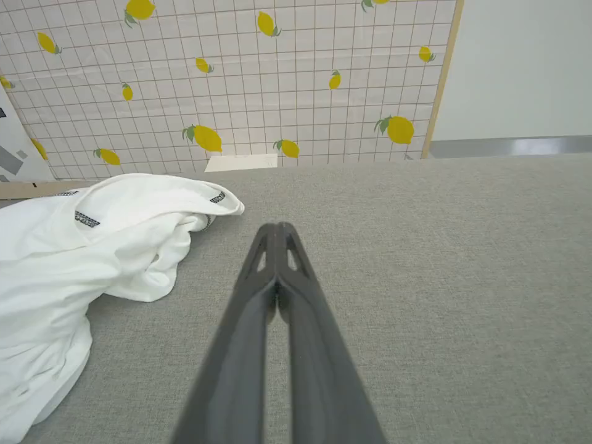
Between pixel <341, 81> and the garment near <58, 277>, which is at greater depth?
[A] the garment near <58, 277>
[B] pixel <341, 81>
B
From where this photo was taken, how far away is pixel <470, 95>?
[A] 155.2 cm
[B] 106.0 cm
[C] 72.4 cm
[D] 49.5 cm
B
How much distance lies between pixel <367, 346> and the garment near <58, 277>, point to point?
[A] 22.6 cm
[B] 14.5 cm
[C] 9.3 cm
A
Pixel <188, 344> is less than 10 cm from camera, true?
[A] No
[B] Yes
A
